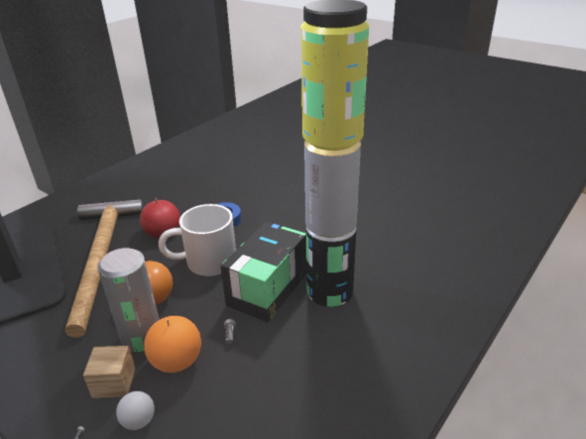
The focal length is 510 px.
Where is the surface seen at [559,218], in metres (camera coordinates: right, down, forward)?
(0.457, -0.002, 0.875)

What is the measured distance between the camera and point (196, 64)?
6.099 feet

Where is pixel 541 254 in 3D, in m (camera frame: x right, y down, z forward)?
(0.390, 0.054, 0.800)

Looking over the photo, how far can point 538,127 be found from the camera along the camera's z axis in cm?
117.9

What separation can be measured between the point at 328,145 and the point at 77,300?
1.349 feet

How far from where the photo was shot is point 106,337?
676 mm

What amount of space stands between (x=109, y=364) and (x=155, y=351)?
0.05 metres

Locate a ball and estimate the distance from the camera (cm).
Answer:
(135, 410), 54.1 cm

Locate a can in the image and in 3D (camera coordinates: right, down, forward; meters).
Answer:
(331, 189), at (0.045, -0.035, 0.597)

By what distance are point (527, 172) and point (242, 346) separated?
0.68m

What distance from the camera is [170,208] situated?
835mm

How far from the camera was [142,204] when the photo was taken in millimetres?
914

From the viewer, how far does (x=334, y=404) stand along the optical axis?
582mm

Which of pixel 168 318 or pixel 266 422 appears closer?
pixel 266 422

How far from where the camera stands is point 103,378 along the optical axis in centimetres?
57.8

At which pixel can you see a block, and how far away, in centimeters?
(109,372), 57.6 centimeters

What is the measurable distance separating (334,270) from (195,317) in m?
0.20

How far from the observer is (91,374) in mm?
575
